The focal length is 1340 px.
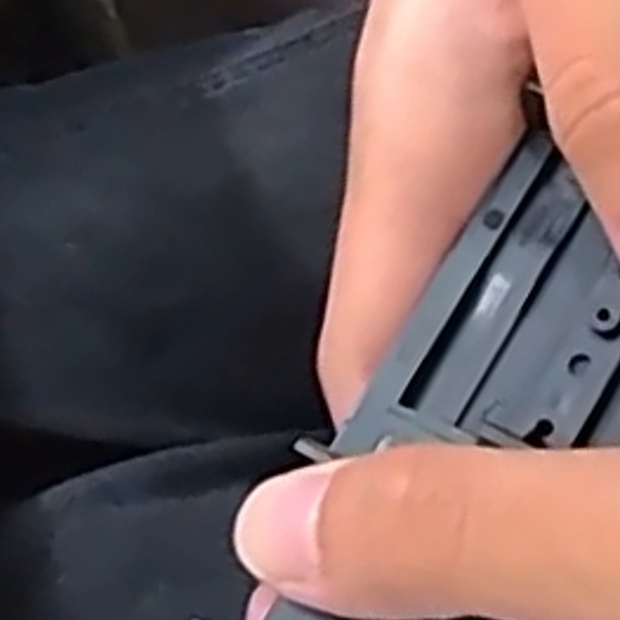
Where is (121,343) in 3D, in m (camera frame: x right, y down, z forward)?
(-0.050, 0.009, 0.363)

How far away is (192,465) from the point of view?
355 mm

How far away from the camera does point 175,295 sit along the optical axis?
37.0cm

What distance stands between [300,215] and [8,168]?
82 mm

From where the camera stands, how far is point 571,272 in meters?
0.166

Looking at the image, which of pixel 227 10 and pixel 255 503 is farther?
pixel 227 10

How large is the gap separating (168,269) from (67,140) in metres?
0.046

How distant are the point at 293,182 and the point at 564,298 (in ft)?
0.755

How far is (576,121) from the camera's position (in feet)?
0.491

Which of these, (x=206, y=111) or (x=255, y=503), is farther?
(x=206, y=111)

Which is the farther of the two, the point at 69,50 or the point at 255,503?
the point at 69,50

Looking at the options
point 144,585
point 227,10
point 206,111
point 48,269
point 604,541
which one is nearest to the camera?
point 604,541

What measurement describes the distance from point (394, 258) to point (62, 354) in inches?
7.74

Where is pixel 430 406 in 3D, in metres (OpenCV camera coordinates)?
(0.015, 0.012, 0.164)

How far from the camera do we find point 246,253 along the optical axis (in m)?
0.379

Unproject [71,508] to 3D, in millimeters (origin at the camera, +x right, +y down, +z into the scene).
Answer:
(-56, 47, 326)

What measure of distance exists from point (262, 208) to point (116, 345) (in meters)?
0.058

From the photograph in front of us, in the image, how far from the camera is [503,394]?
0.163m

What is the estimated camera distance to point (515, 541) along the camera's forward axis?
127 mm

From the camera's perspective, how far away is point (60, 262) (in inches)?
13.94

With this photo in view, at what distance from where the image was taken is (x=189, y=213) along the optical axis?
1.225 ft

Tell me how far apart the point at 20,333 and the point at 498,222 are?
202 millimetres

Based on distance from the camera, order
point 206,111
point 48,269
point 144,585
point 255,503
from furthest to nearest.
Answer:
point 206,111
point 48,269
point 144,585
point 255,503
